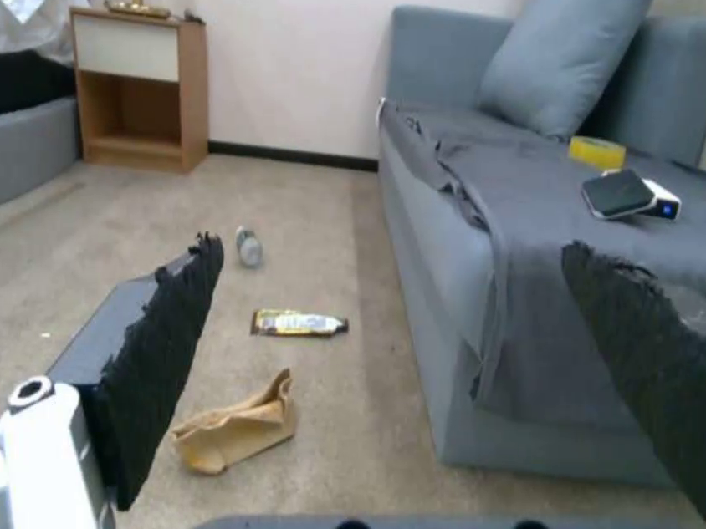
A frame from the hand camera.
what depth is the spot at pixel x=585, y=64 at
110.8 centimeters
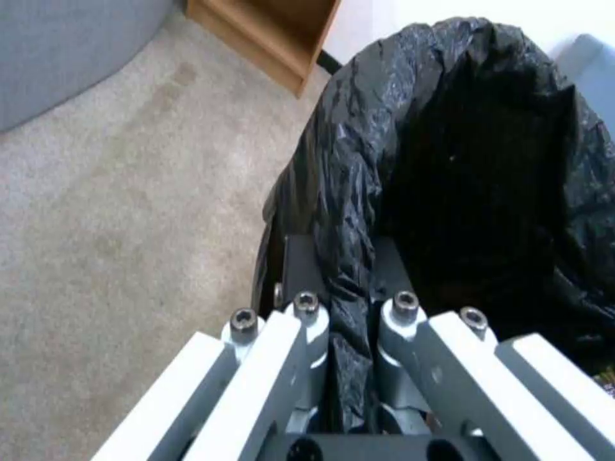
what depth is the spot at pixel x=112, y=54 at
61.4 centimeters
